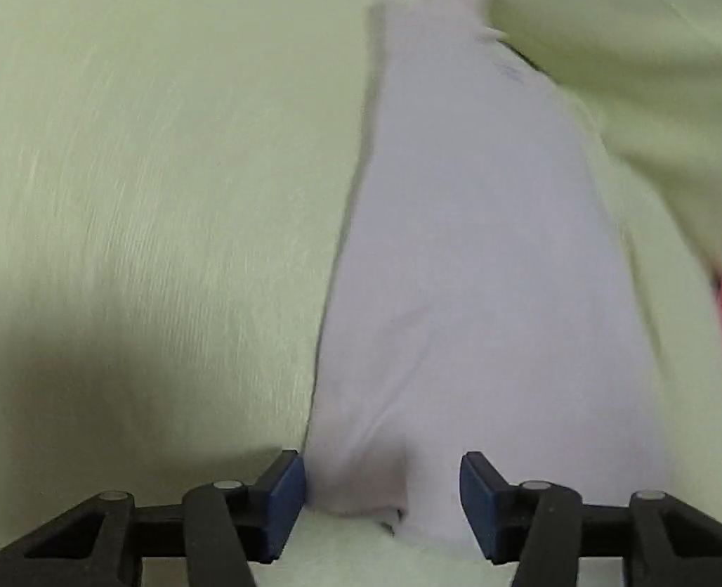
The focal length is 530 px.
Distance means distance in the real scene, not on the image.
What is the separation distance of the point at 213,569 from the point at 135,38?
0.615ft

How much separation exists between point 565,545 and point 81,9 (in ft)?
0.752

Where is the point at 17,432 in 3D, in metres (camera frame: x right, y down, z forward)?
(-0.077, 0.029, 0.096)

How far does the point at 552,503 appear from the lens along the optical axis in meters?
0.090

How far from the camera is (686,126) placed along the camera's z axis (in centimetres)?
53.9

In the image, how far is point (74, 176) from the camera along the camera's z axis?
0.449ft

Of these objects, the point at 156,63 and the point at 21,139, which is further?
the point at 156,63

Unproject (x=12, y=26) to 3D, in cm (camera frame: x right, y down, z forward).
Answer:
(-12.8, -10.1, 14.3)

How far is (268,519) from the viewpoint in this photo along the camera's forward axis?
0.100 m

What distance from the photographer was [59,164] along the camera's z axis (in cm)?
13.5

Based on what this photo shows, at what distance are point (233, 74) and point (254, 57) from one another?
20 mm

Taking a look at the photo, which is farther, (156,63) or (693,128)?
(693,128)

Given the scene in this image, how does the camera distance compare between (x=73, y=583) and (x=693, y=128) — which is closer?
(x=73, y=583)

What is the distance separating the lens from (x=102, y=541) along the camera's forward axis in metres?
0.074

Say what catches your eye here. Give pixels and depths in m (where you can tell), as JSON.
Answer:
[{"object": "pale grey garment", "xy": [465, 280]}, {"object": "light green sofa cover", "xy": [79, 167], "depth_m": 0.139}]

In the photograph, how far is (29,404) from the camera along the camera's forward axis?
0.333ft

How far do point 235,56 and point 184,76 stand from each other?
3.1 cm

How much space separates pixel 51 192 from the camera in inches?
5.12
